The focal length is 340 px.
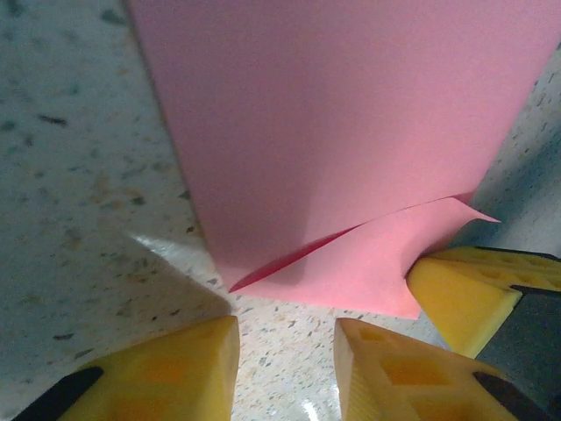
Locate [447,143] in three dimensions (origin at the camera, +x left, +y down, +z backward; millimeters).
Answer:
(-51, -20, -104)

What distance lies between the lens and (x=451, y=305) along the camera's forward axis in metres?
0.13

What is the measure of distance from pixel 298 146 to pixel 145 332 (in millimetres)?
55

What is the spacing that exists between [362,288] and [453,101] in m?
0.07

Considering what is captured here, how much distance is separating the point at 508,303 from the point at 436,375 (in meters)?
0.07

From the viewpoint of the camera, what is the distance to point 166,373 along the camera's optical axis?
71mm

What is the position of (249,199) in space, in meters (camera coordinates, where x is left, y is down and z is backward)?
(0.007, -0.002, -0.072)

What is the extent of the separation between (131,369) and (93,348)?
13 mm

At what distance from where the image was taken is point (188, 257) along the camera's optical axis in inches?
2.83

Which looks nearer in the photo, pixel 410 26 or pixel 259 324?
pixel 410 26

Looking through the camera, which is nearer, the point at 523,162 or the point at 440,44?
the point at 440,44

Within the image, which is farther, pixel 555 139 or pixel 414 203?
pixel 555 139

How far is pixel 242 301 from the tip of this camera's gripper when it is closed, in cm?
1.5

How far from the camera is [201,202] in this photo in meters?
0.07

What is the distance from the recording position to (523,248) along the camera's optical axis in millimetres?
265

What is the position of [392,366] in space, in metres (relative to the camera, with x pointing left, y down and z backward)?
(-0.024, 0.033, -0.072)

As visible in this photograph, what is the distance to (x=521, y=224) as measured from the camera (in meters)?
0.22

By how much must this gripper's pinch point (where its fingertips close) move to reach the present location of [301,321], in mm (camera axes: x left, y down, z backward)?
(-6, 5, -27)

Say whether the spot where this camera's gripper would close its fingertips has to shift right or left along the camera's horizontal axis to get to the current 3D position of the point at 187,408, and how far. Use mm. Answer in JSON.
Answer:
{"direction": "left", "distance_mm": 16}

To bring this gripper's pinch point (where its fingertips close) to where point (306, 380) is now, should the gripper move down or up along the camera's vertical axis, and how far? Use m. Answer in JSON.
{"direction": "down", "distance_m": 0.045}

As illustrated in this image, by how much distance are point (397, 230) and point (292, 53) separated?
7.8cm

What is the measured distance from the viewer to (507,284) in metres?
0.12

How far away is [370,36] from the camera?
65 mm

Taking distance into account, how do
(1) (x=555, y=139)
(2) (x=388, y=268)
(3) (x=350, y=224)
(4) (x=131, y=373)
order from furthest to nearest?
(1) (x=555, y=139)
(2) (x=388, y=268)
(3) (x=350, y=224)
(4) (x=131, y=373)

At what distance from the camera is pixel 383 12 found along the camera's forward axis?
63mm

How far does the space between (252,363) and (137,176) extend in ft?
0.28

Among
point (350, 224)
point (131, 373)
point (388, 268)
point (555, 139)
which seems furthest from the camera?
point (555, 139)
